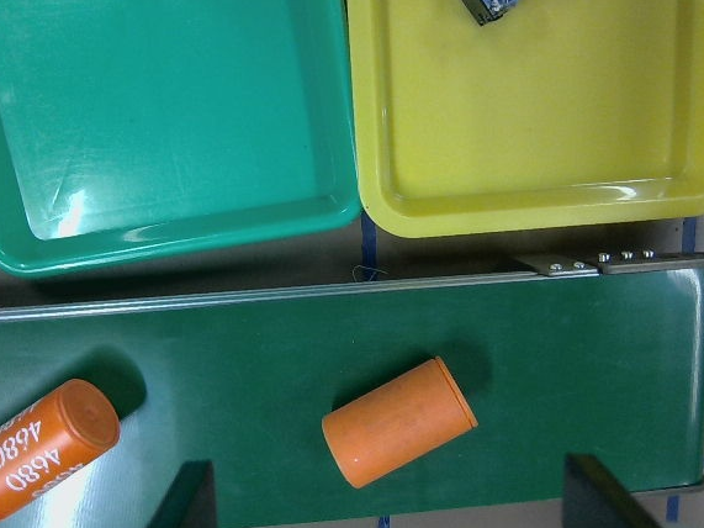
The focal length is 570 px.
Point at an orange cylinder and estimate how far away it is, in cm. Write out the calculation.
Location: (70, 427)
Opposite edges: (11, 419), (55, 484)
Size in pixels = √((55 - 11)² + (484 - 419)²) = 78 px
Actual size ≈ 4.4 cm
Distance from the camera = focal length · actual size / size in pixels = 570 · 4.4 / 78 = 32.2 cm
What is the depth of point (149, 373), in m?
0.341
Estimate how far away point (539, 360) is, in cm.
35.7
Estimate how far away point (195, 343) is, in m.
0.340
